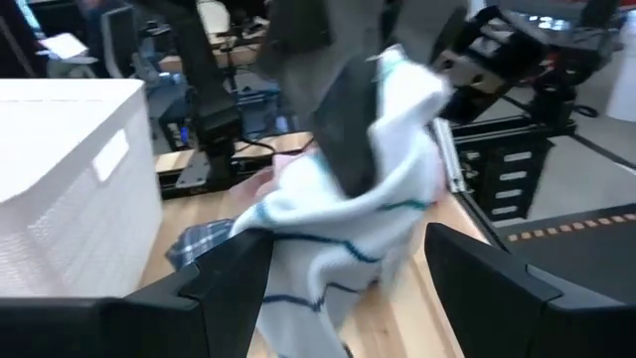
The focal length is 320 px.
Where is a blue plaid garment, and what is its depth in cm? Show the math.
Position in the image: (202, 237)
Edge pixels: (167, 259), (231, 219)
Span in the image = sqrt((231 - 167)**2 + (259 - 219)**2) = 75 px
True span ~ 8.3 cm
Depth = focal length * true span / span in the image = 320 * 8.3 / 75 = 35.4 cm
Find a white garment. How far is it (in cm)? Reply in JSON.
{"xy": [341, 249], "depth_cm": 8.9}
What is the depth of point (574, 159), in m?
1.93
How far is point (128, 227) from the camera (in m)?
0.38
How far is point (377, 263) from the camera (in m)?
0.09
